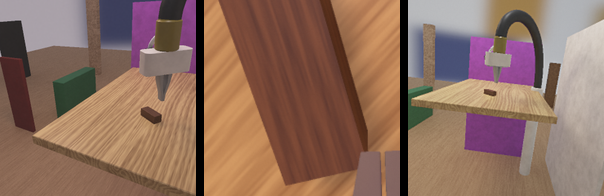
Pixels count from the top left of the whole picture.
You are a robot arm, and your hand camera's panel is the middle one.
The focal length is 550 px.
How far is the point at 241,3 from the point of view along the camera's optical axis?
0.16 meters

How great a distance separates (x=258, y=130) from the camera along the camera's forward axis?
0.694ft

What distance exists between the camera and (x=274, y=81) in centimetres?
17.4

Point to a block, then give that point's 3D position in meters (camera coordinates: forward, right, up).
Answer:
(297, 68), at (0.171, -0.001, 0.009)

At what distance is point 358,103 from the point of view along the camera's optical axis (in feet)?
0.65
